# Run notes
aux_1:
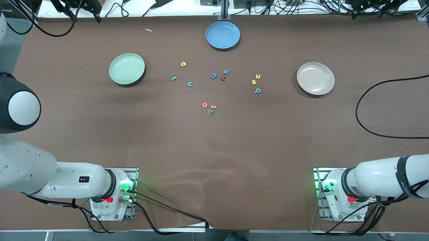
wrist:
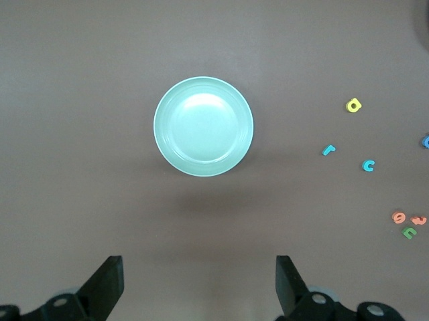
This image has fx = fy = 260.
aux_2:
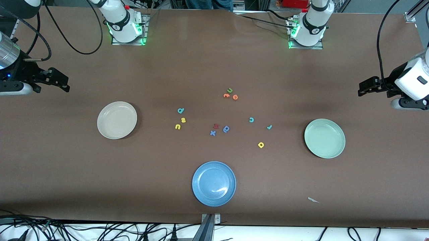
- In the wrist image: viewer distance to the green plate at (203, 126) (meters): 0.533
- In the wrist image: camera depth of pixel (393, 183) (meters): 0.565
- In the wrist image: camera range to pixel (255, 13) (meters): 0.496
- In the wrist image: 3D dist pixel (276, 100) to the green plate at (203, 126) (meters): 0.159
